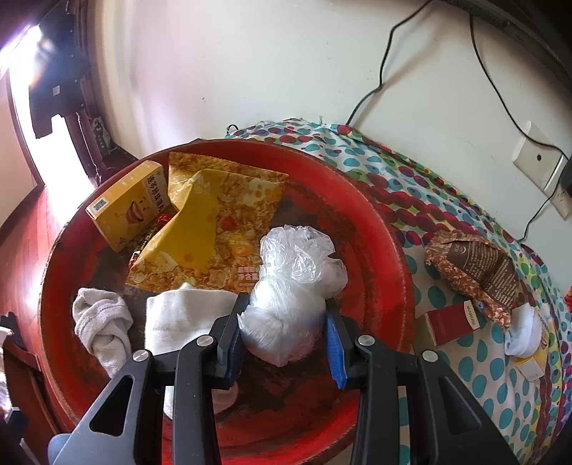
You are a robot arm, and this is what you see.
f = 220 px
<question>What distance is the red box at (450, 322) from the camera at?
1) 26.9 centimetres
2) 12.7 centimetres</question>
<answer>2</answer>
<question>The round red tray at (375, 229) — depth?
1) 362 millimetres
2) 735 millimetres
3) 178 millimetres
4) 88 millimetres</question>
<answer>3</answer>
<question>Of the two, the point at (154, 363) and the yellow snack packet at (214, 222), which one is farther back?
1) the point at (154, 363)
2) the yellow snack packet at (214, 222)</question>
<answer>2</answer>
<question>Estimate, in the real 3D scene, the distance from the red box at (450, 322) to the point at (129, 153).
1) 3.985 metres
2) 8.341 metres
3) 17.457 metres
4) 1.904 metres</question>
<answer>4</answer>
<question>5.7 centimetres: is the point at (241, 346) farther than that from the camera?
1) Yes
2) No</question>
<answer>1</answer>
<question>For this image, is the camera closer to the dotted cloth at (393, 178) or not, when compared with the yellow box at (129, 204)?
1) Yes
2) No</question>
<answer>2</answer>
